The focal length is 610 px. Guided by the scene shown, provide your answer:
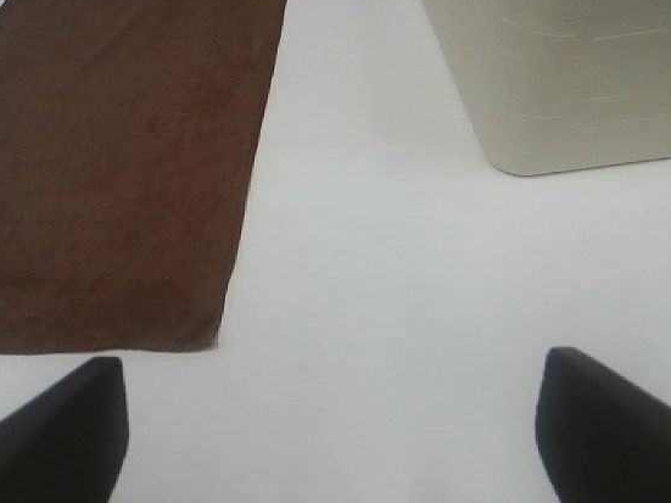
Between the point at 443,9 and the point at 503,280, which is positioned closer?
the point at 503,280

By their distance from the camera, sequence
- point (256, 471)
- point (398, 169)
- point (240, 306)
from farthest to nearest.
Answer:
1. point (398, 169)
2. point (240, 306)
3. point (256, 471)

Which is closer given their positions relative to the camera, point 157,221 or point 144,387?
point 144,387

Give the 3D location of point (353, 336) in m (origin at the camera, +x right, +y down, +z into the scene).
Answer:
(0.012, 0.057, 0.405)

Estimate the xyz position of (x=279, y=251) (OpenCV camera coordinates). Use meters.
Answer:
(-0.042, 0.000, 0.453)

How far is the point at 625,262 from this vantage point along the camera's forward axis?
1.419 feet

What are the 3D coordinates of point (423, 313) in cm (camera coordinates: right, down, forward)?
(5.9, 4.2, 41.4)

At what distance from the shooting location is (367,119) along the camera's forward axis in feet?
1.777

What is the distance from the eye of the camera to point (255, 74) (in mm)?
587

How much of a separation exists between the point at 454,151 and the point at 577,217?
0.112 meters

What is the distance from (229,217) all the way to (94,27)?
328 millimetres

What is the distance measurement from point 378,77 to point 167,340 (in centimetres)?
32.1

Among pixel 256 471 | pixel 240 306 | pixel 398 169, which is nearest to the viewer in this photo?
pixel 256 471

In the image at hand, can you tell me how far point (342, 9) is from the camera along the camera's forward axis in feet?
2.147

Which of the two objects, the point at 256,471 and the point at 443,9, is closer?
the point at 256,471

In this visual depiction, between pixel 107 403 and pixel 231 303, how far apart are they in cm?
31.8

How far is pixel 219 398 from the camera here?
382 millimetres

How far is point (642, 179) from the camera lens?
48.1 centimetres

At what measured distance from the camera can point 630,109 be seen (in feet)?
1.430

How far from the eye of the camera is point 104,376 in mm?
107

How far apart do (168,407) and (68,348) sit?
0.085m

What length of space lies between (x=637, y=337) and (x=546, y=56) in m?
0.189

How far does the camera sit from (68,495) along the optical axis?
96 millimetres
